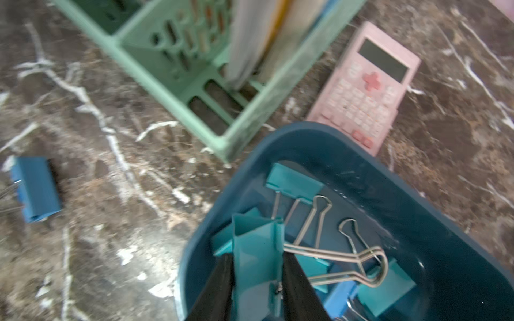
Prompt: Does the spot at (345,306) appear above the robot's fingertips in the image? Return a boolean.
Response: False

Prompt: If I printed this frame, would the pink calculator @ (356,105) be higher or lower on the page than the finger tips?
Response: Higher

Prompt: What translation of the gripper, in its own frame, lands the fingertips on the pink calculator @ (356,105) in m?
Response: Right 0.105 m, up 0.052 m, forward 0.133 m

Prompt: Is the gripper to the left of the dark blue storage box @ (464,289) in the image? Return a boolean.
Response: True

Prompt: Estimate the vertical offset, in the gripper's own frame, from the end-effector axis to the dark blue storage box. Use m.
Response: Down 0.085 m

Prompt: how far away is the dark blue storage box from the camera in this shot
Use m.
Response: 0.166 m

